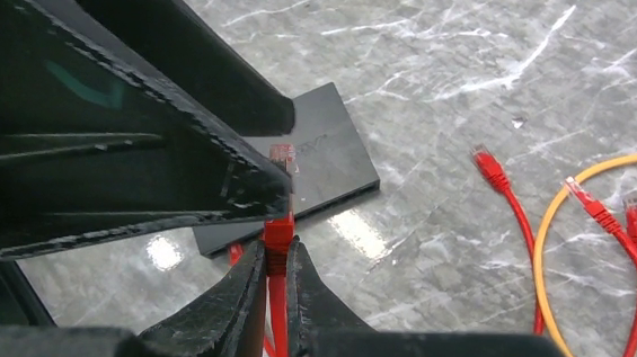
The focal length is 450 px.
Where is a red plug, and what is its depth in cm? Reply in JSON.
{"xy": [593, 206], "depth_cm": 34.4}
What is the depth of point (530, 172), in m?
0.361
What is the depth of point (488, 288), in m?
0.342
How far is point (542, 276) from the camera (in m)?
0.329
